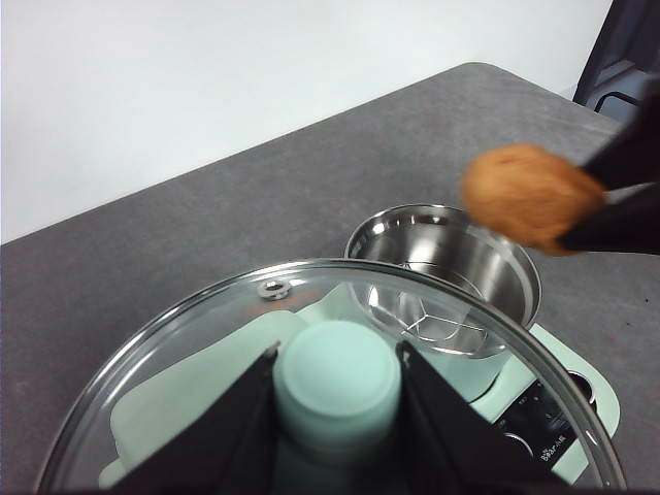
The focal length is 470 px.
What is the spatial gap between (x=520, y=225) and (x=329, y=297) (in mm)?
95

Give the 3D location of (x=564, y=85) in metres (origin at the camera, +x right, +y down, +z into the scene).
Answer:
(0.679, -0.489, 1.412)

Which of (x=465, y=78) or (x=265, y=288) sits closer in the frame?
(x=265, y=288)

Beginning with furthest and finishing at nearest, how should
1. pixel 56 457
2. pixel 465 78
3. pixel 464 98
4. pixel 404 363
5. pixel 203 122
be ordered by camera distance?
pixel 465 78, pixel 464 98, pixel 203 122, pixel 56 457, pixel 404 363

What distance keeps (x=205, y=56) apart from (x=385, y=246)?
365mm

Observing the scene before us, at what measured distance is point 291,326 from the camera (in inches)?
6.98

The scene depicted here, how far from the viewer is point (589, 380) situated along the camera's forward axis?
1.325ft

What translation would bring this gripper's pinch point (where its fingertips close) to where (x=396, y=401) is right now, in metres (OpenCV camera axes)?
(0.012, 0.004, -0.019)

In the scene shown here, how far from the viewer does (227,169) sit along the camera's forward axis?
2.237 feet

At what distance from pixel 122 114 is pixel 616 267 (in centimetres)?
63.6

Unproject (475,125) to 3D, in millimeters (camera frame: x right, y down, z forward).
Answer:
(239, -213, 814)

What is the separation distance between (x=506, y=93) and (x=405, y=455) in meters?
0.919

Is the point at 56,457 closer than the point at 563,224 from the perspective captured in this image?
Yes

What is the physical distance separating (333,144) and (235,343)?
0.608m

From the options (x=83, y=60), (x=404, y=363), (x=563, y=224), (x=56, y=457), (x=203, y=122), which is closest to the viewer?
(x=404, y=363)

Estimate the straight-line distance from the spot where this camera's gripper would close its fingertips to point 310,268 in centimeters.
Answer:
7.1

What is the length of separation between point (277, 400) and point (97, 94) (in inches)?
21.14

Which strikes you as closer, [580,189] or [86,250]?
[580,189]

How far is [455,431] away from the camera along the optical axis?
0.079m

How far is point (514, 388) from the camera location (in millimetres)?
371

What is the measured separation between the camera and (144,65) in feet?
1.793

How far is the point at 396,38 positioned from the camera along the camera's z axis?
806 mm

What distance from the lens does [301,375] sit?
10.5cm

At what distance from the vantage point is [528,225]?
0.695 ft

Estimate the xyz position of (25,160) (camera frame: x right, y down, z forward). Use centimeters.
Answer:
(-34.5, -9.7, 51.8)

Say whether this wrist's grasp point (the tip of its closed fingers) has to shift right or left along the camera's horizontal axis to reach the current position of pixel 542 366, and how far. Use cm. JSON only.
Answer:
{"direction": "right", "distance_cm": 6.6}

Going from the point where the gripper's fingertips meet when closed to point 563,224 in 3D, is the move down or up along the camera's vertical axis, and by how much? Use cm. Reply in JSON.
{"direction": "up", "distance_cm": 4.0}
